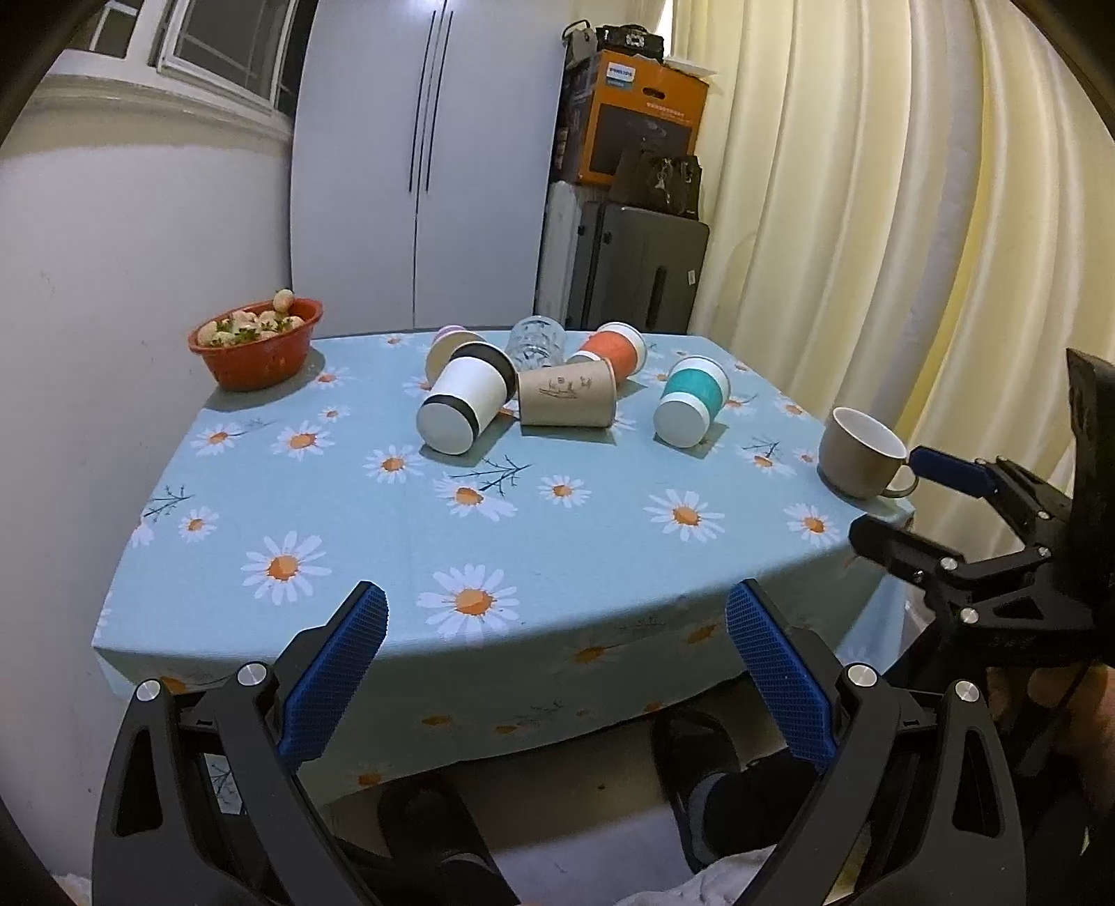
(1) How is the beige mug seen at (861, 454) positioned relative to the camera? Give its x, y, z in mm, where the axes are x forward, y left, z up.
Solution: (356, -303, 12)
